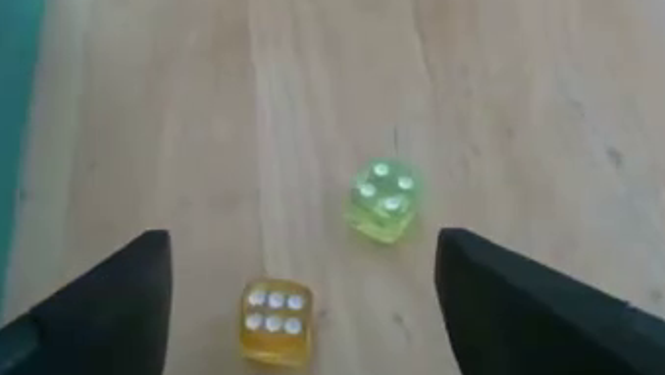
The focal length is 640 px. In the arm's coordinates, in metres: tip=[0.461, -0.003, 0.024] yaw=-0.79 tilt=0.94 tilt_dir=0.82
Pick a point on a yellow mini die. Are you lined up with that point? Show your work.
Yellow mini die: at (279, 324)
Spot straight below the gripper: (302, 288)
Gap right in the picture ≈ -0.004 m
Gap up in the picture ≈ -0.007 m
Picture right, in the arm's axes = (cos(yaw), sin(yaw)) = (cos(-0.79), sin(-0.79)) = (0.704, -0.710)
Picture up, in the arm's axes = (-sin(yaw), cos(yaw)) = (0.710, 0.704)
Move = gap right × picture right + gap up × picture up = -0.004 × (0.704, -0.710) + (-0.007) × (0.710, 0.704) = (-0.008, -0.002) m
Target = tip + move = (0.461, -0.003) + (-0.008, -0.002) = (0.453, -0.005) m
Distance to move = √((-0.008)² + (-0.002)²) = 0.008 m
Lined up (within 0.02 m)? 0.008 < 0.02, so yes
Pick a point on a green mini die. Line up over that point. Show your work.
Green mini die: at (383, 201)
Spot straight below the gripper: (302, 288)
Gap right in the picture ≈ 0.018 m
Gap up in the picture ≈ 0.018 m
Picture right, in the arm's axes = (cos(yaw), sin(yaw)) = (cos(-0.79), sin(-0.79)) = (0.704, -0.710)
Picture up, in the arm's axes = (-sin(yaw), cos(yaw)) = (0.710, 0.704)
Move = gap right × picture right + gap up × picture up = 0.018 × (0.704, -0.710) + 0.018 × (0.710, 0.704) = (0.025, 0.000) m
Target = tip + move = (0.461, -0.003) + (0.025, 0.000) = (0.486, -0.003) m
Distance to move = √(0.025² + 0.000²) = 0.025 m
Lined up before the move (within 0.02 m)? 0.025 ≥ 0.02, so no
